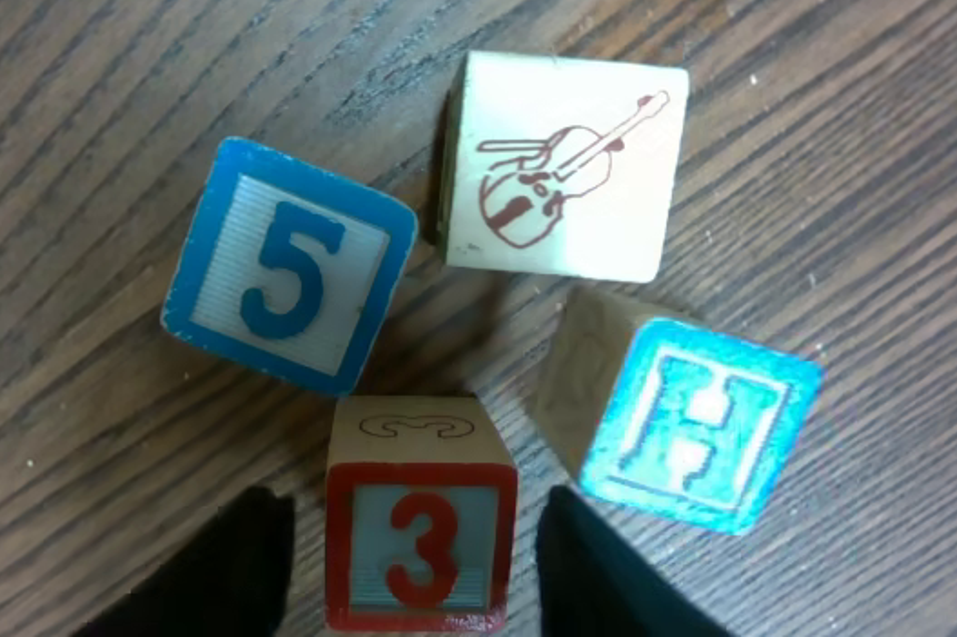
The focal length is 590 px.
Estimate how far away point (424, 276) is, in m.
0.12
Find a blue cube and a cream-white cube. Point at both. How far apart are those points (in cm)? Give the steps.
Blue cube: pixel (302, 238), depth ≈ 8.3 cm
Cream-white cube: pixel (563, 138), depth ≈ 8.1 cm
Difference across the image ≈ 3.8 cm
Depth difference = 8.3 - 8.1 = 0.2 cm
Total distance = sqrt(difference across the image^2 + depth difference^2) = sqrt(3.8^2 + 0.2^2) = 3.8 cm
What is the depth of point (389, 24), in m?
0.11
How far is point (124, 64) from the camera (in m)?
0.11
